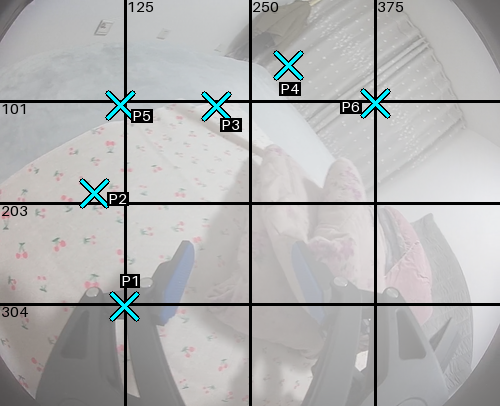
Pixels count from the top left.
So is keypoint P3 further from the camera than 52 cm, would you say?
no

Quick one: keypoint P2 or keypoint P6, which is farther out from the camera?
keypoint P6

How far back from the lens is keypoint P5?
~19.4 cm

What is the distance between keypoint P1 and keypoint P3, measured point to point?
~39.9 cm

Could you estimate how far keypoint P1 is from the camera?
~6.1 cm

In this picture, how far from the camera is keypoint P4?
~180.0 cm

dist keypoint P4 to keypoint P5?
~225.6 cm

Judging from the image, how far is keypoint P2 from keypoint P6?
~254.7 cm

